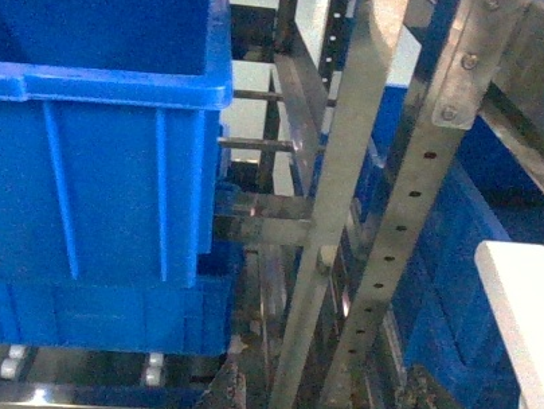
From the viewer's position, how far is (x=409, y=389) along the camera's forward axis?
0.295 feet

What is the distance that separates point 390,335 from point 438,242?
8.72 inches

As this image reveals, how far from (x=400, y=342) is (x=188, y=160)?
0.608 m

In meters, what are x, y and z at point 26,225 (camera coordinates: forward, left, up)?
(0.370, 0.171, -0.015)

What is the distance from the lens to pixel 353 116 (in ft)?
1.574

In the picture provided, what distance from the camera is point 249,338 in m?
0.999

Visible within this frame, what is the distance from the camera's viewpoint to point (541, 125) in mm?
404

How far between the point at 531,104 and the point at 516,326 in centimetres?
17.2

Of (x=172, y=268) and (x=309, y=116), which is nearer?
(x=172, y=268)

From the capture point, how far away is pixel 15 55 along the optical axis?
0.768 m

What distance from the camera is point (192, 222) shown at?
1.263 ft

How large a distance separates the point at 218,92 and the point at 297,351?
0.474m

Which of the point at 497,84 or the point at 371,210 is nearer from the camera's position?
the point at 497,84

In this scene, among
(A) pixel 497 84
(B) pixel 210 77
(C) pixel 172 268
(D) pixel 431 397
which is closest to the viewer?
(D) pixel 431 397

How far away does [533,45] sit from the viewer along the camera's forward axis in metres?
0.426

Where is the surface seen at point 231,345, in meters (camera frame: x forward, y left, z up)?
(0.972, 0.075, -0.261)

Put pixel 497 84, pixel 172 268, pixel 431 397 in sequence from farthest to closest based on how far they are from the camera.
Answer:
pixel 497 84
pixel 172 268
pixel 431 397

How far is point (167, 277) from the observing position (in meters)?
0.410

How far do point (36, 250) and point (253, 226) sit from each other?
0.759 feet

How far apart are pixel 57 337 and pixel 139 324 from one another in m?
0.141

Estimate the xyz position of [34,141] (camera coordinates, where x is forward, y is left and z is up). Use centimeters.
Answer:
(33.5, 14.7, 3.8)

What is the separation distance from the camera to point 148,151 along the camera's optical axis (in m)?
0.348

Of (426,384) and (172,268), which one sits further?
(172,268)
